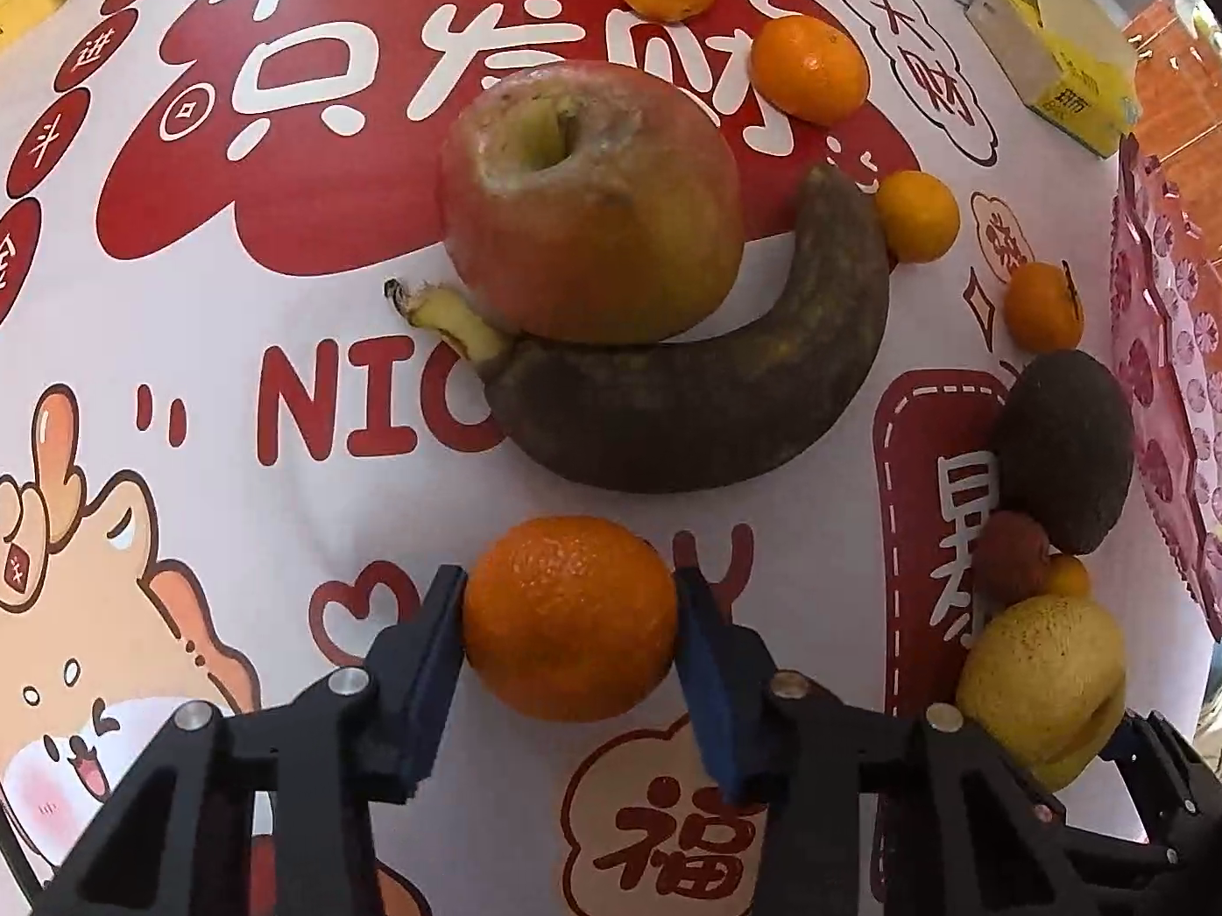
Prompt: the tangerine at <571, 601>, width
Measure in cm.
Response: I'd put it at 4.2 centimetres.

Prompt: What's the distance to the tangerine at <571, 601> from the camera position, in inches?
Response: 3.7 inches.

